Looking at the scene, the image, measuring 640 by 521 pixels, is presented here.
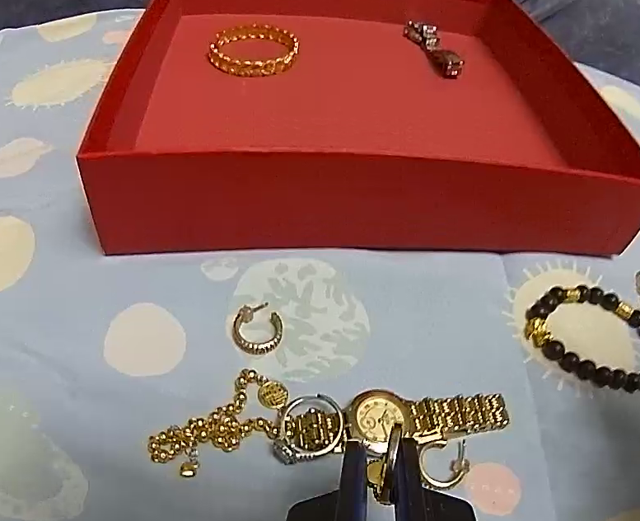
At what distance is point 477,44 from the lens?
36.6 centimetres

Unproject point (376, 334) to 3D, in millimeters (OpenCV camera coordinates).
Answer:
(20, 27, 184)

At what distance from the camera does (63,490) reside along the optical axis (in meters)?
0.133

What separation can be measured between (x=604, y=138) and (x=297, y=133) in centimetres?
16.0

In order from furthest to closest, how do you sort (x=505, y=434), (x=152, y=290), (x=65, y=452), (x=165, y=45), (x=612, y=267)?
(x=165, y=45) → (x=612, y=267) → (x=152, y=290) → (x=505, y=434) → (x=65, y=452)

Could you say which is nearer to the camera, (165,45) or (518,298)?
(518,298)

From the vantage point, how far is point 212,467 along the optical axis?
0.475ft

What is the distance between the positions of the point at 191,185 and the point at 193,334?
0.168 ft

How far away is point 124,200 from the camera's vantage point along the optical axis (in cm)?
17.3

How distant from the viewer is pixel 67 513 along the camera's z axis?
0.128m

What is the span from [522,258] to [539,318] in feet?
0.109

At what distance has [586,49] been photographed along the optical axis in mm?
766

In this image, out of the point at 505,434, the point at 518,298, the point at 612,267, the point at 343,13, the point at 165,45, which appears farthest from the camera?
the point at 343,13

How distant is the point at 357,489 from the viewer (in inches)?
3.64

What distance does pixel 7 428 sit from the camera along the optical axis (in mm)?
142

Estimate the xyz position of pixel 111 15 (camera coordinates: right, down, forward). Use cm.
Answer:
(-16.3, -19.2, 33.9)

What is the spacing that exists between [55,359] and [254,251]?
86 millimetres

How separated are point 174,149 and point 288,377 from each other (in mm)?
85

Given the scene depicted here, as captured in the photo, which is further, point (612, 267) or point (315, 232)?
point (612, 267)

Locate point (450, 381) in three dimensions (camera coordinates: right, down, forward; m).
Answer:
(0.047, 0.043, 0.175)

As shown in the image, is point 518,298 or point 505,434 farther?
point 518,298

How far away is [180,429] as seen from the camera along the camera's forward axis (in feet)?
0.496

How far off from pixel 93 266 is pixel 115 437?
0.072 metres
